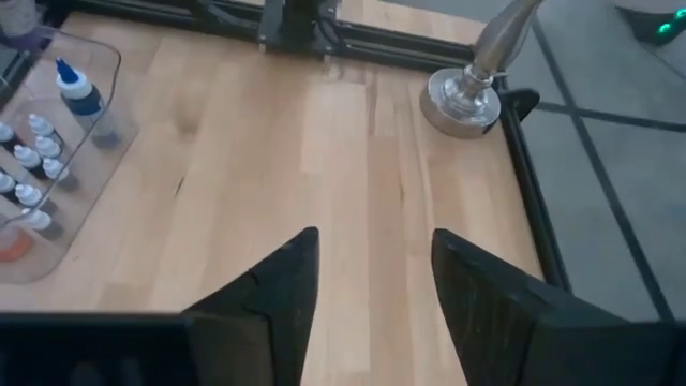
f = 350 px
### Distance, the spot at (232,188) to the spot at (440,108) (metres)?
0.334 m

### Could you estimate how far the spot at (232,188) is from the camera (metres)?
0.440 m

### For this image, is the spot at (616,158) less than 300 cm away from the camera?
yes

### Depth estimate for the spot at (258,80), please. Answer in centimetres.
54.0 cm

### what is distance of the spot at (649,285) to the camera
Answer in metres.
1.500 m

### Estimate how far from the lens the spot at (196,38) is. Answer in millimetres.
561 mm

